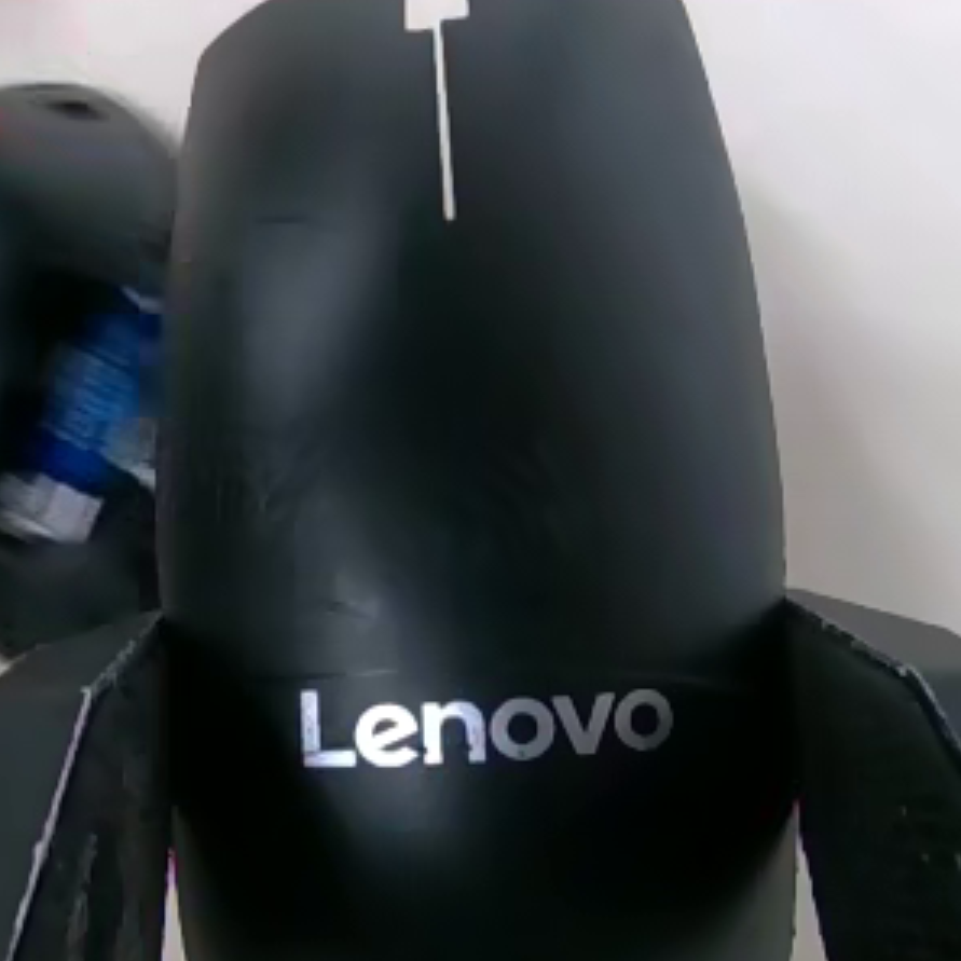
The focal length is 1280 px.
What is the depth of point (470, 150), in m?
0.100
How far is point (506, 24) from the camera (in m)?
0.106
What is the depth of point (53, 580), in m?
0.169
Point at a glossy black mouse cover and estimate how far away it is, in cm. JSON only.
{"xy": [470, 516], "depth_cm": 8.9}
